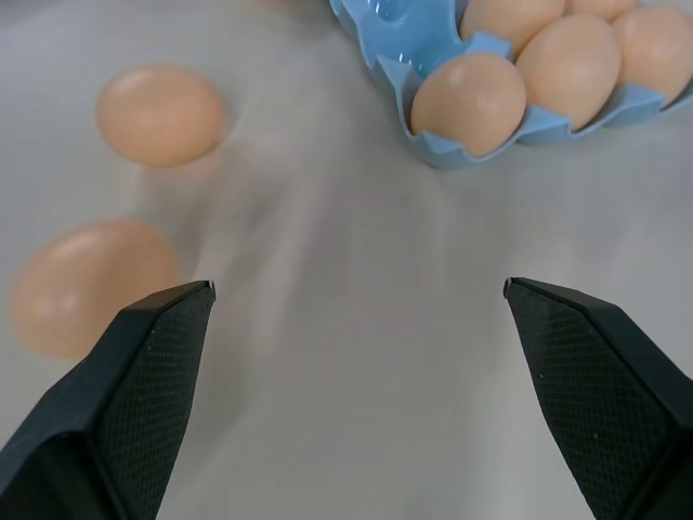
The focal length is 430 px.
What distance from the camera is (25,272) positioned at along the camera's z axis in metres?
0.117

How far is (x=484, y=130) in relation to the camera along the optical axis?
0.168m

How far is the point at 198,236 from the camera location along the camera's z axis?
17.0 centimetres

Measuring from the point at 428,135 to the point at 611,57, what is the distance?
8.4 centimetres

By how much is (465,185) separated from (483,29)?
0.075 m

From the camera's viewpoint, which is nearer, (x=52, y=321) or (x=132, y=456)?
(x=132, y=456)

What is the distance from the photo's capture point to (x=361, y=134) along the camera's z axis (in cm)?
20.2

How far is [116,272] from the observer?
12.0 centimetres

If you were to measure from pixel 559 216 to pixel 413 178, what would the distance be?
0.063m

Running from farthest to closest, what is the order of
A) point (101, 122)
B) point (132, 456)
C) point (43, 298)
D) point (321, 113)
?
point (321, 113)
point (101, 122)
point (43, 298)
point (132, 456)

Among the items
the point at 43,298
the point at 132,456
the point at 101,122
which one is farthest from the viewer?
the point at 101,122

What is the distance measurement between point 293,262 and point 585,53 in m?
0.146

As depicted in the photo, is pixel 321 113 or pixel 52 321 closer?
pixel 52 321

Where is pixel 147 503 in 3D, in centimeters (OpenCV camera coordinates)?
(-3.0, 3.8, 6.6)

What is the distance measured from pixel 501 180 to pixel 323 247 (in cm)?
8.6

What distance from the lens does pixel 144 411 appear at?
2.57 inches

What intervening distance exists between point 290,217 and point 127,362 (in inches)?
4.66

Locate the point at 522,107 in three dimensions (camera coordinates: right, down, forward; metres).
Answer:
(0.072, -0.060, 0.168)

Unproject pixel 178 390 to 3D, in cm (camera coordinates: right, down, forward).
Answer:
(-3.0, 2.4, 7.8)

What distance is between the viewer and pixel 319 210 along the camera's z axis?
17.8cm

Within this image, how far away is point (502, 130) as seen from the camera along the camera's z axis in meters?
0.168

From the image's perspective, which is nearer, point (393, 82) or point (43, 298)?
point (43, 298)

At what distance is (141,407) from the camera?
0.064m
